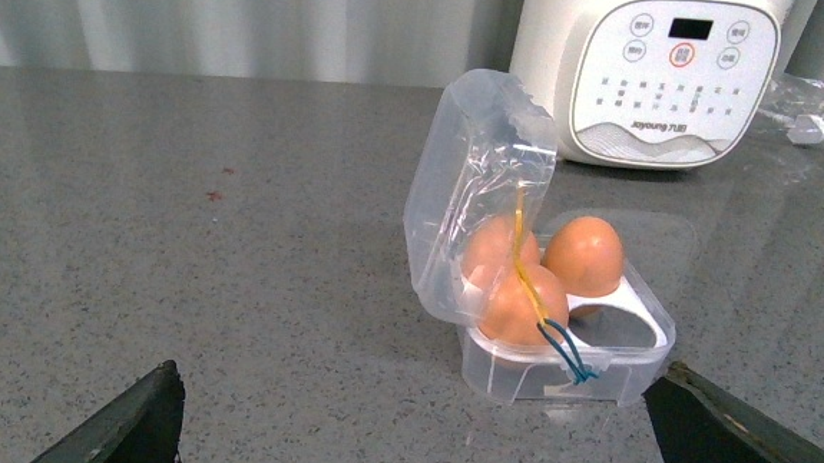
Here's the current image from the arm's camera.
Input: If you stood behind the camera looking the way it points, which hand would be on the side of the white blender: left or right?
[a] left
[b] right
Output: b
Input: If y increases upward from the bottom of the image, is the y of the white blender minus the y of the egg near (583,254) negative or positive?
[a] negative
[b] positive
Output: b
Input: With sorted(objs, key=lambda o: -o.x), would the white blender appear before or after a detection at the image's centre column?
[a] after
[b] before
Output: b
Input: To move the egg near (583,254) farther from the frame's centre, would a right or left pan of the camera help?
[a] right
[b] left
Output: b
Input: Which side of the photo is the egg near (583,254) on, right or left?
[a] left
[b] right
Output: b
